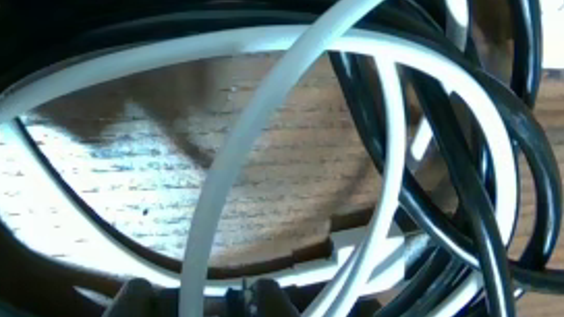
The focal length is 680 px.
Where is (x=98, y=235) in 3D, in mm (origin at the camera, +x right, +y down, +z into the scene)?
(-31, 13, 114)

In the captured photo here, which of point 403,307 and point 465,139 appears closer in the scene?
point 465,139

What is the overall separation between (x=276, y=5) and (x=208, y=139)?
0.03 meters

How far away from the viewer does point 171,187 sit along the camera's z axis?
0.12 m

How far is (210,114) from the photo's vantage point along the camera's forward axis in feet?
0.36

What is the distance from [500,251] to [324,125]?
3.8 cm

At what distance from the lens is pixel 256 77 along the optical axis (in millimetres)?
110

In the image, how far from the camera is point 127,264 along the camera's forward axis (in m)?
0.12

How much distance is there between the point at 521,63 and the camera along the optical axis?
0.409 ft

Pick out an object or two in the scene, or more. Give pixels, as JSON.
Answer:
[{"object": "white cable", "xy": [249, 121]}]

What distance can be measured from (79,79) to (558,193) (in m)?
0.09

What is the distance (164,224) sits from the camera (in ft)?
0.40

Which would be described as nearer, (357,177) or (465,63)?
(465,63)

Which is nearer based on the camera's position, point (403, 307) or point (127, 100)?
point (127, 100)

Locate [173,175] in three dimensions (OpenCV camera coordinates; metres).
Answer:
(-0.019, 0.003, 0.115)

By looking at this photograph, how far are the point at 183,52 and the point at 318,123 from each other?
3.8 centimetres

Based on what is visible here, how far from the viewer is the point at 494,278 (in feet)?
0.42

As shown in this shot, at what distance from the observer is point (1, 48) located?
8.6cm
